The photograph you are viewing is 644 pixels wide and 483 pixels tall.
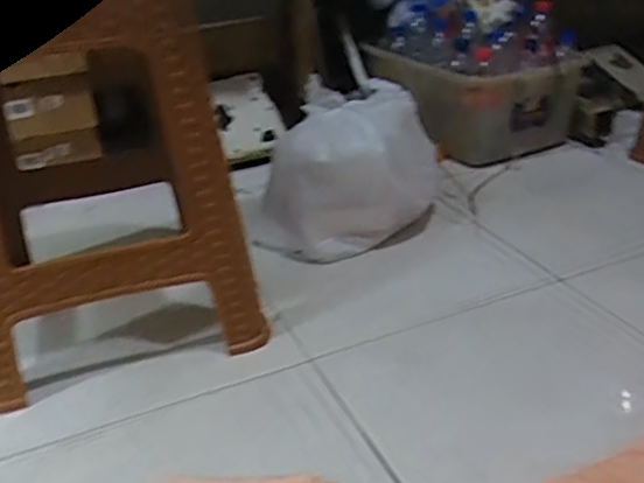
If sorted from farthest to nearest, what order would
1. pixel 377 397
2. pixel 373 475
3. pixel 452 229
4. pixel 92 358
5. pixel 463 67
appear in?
1. pixel 463 67
2. pixel 452 229
3. pixel 92 358
4. pixel 377 397
5. pixel 373 475

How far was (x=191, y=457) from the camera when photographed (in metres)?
0.72

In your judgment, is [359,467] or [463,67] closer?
[359,467]

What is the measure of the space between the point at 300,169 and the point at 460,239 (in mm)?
274

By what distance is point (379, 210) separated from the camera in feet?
3.27

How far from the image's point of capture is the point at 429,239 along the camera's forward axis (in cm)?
106.1

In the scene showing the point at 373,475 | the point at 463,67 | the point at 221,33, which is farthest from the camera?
the point at 221,33

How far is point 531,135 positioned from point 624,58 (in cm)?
43.3

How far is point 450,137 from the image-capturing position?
1384mm

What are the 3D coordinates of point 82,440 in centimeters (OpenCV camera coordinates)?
(-26.0, 21.6, 73.4)

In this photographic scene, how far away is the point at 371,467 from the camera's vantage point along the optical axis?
0.69 metres

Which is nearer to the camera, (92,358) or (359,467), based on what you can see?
(359,467)

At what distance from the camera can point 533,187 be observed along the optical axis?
4.226 feet

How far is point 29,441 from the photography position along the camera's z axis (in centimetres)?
73.5

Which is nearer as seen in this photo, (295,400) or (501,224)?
(295,400)

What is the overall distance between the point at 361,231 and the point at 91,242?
0.53m

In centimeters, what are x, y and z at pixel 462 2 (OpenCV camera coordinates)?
(26.4, -44.8, 127.1)

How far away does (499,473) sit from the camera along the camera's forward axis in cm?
67.6

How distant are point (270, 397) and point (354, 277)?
27.8 centimetres

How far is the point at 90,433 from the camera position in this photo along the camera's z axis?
74.2 cm

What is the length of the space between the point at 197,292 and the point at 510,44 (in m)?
0.78

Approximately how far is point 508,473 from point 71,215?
874mm

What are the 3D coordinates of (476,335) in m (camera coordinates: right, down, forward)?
(0.192, 0.117, 0.841)
